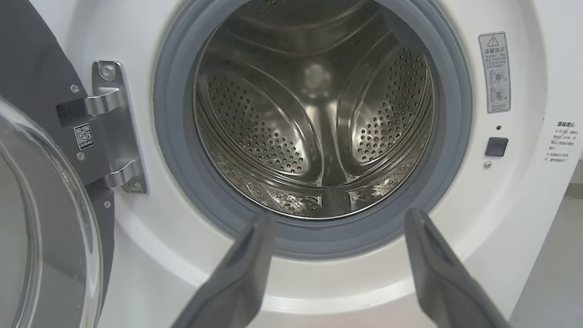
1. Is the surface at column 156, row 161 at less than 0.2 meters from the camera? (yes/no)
no
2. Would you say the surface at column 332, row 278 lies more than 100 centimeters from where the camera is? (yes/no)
no
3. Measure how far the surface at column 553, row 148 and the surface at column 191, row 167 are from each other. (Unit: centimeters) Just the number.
39.5
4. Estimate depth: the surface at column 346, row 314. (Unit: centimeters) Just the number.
44.5
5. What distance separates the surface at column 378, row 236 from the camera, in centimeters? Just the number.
40.8
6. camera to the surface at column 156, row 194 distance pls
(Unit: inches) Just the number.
15.8
